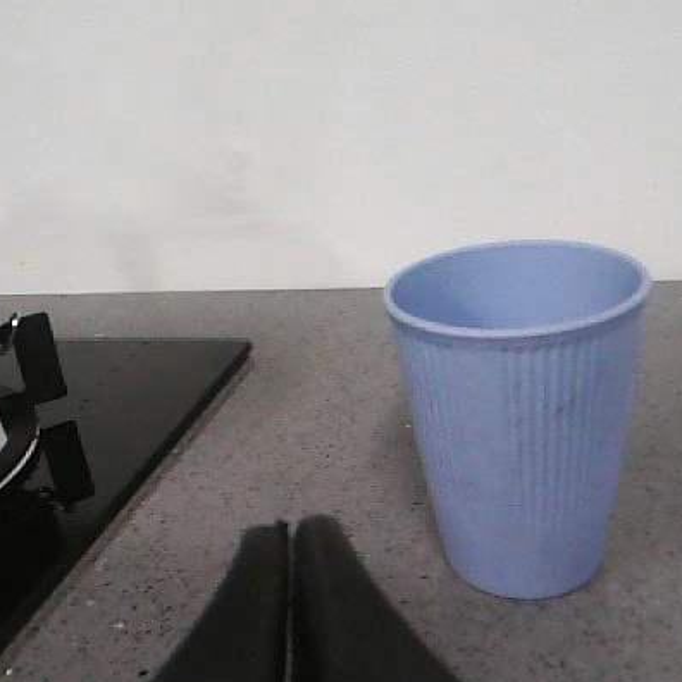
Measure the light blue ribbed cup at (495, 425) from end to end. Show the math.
True size: about 12.1 cm
Edges: (471, 582), (525, 242)
Size in pixels = sqrt((525 - 471)^2 + (582 - 242)^2) = 344 px
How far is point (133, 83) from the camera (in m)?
0.58
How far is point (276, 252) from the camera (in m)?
0.61
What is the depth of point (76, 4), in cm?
56.8
